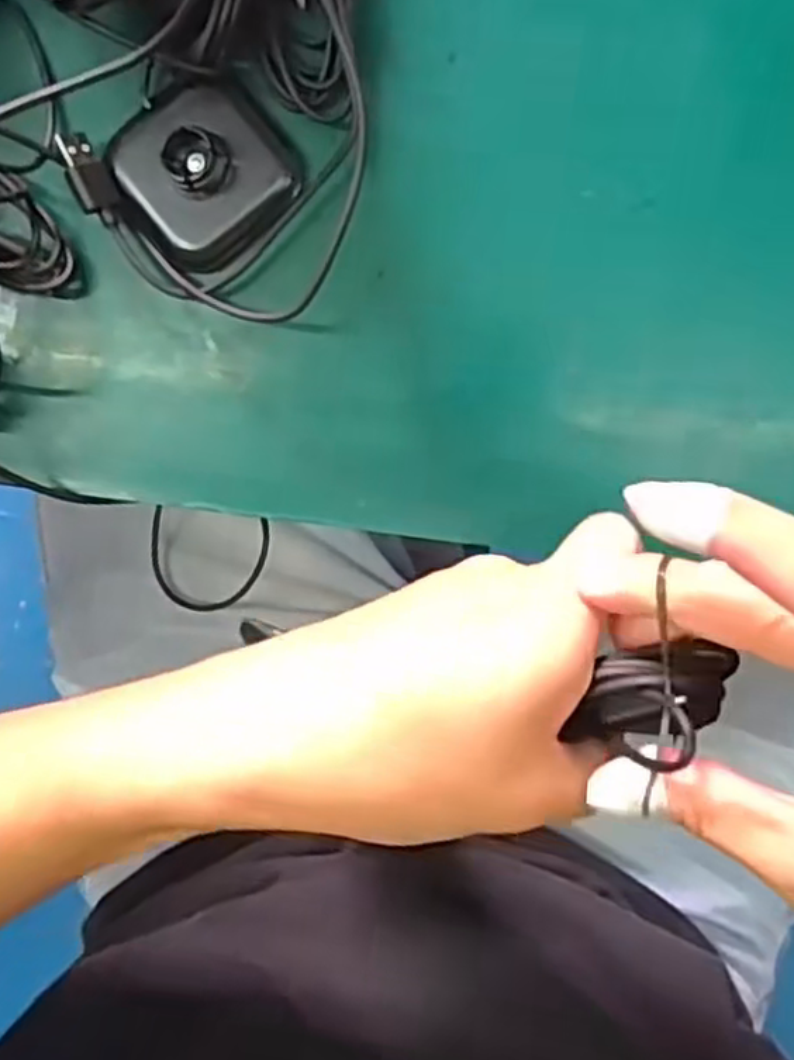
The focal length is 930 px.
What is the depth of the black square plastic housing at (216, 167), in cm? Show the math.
Edges: (143, 111), (253, 245)
Real size ≈ 5.9 cm
Size in the image = sqrt((253 - 143)^2 + (245 - 111)^2) = 173 px
Depth = focal length * real size / size in the image = 930 * 5.9 / 173 = 31.7 cm
